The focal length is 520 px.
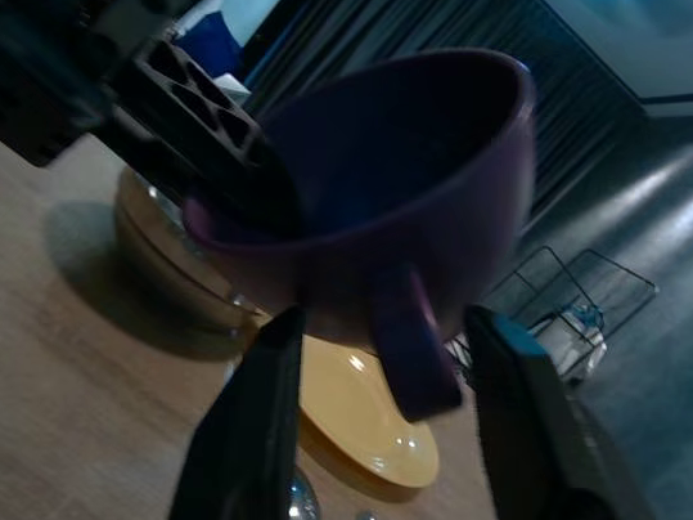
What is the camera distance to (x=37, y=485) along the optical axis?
18.9 cm

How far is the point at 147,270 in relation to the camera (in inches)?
12.65

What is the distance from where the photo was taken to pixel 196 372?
0.311 m

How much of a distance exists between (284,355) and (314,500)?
0.253m

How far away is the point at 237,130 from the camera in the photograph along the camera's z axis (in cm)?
16.1

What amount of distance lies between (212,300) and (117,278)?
61mm

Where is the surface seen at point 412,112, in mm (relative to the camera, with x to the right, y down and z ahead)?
(22, -49, 173)

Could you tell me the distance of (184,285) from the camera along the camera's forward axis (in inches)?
12.55

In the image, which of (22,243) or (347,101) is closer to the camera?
(347,101)

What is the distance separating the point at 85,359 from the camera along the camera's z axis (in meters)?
0.255

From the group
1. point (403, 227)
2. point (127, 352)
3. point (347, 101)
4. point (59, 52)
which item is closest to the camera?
point (403, 227)

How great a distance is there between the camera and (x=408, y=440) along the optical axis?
0.455 meters

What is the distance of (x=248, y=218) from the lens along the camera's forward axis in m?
0.173

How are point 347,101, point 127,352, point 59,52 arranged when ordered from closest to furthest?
point 59,52 → point 347,101 → point 127,352

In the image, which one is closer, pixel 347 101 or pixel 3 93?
pixel 3 93

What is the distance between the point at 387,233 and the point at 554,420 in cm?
3.9

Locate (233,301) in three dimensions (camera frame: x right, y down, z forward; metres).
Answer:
(-0.072, 0.026, 0.328)

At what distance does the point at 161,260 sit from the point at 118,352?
2.43 inches

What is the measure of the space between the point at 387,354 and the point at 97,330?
8.97 inches

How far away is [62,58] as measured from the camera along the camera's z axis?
0.404ft

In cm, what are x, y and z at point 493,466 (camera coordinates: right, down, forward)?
(2.4, 3.5, 8.9)

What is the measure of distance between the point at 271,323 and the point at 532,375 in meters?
0.048
